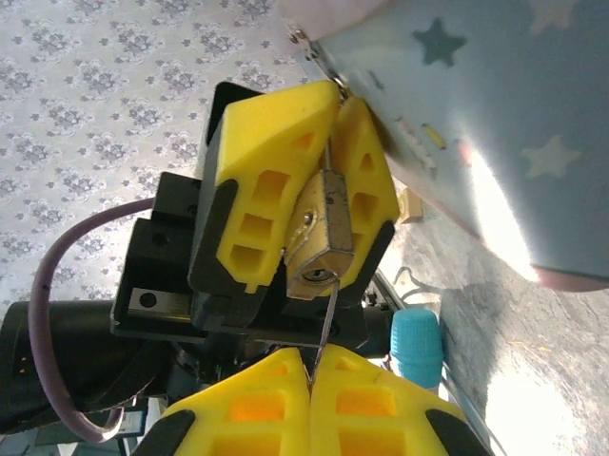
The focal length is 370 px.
measured depth of the point at x=124, y=400 ... 18.1 centimetres.
range to the point at x=211, y=304 ... 12.0 centimetres.
Euclidean distance the point at x=211, y=304 to the point at x=442, y=347 ... 27.0 centimetres.
the point at x=89, y=370 depth from viewpoint ... 17.1 centimetres.
camera depth of the point at x=543, y=289 ... 20.5 centimetres.
depth to the point at x=442, y=347 ... 32.8 centimetres.
direct distance the point at x=124, y=400–the point at x=135, y=138 ... 55.6 centimetres.
